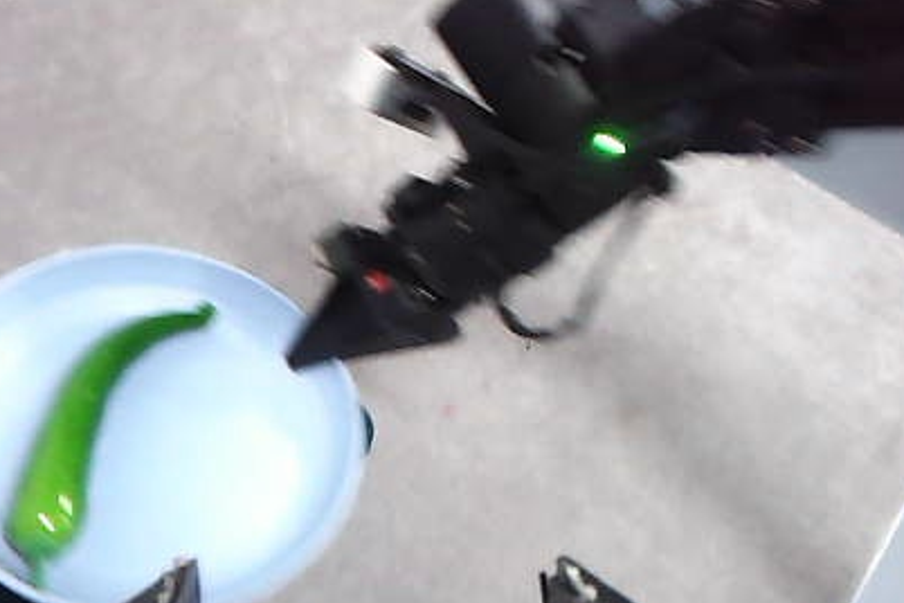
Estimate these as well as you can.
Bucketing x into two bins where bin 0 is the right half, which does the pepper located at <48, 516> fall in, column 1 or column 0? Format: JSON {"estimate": "column 1"}
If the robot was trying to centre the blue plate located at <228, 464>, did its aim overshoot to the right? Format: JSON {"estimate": "yes"}
